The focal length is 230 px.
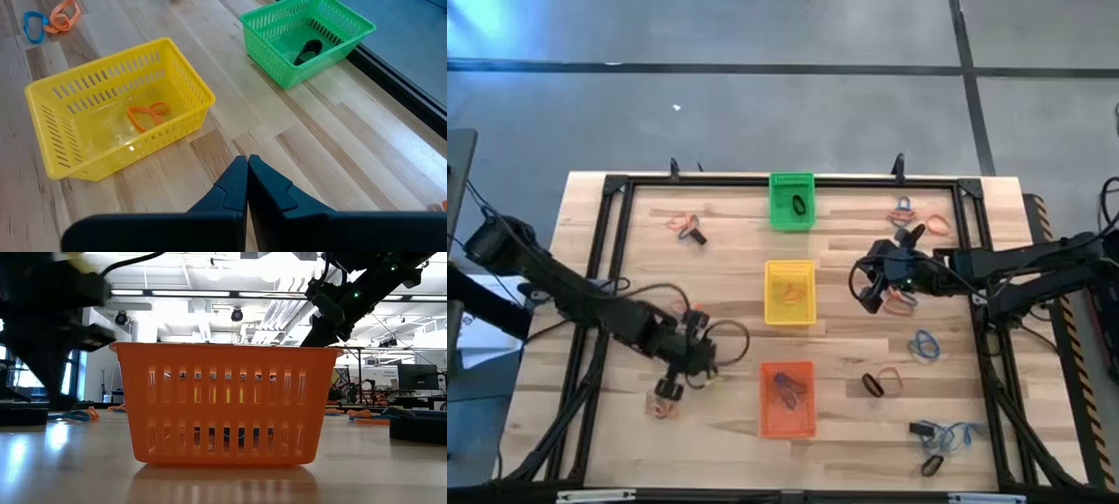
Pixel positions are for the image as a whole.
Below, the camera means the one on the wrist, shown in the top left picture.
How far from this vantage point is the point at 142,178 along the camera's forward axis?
23.5 cm

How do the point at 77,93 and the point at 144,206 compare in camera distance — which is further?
the point at 77,93

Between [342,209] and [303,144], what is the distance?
0.079 metres

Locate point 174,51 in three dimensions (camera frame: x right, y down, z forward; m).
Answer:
(-0.061, -0.084, 0.256)

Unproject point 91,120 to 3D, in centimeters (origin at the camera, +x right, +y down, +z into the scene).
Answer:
(-15.9, -0.7, 26.3)

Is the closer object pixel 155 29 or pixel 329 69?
pixel 329 69

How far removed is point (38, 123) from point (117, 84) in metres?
0.091

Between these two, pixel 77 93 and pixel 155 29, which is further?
pixel 155 29

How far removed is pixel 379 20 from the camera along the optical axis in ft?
6.230

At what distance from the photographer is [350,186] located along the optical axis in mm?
243

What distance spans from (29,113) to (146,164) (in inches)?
6.25

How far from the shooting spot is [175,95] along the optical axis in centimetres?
28.7

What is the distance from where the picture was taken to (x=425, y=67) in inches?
64.18

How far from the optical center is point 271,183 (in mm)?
74

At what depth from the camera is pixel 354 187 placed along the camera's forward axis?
0.243 m

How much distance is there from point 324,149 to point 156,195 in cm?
19.3

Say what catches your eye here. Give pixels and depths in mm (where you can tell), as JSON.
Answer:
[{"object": "green basket", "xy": [307, 38], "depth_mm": 361}, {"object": "yellow basket", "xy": [120, 105], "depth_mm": 275}, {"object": "orange band", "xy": [146, 114]}]

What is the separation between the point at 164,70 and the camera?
28.8 cm
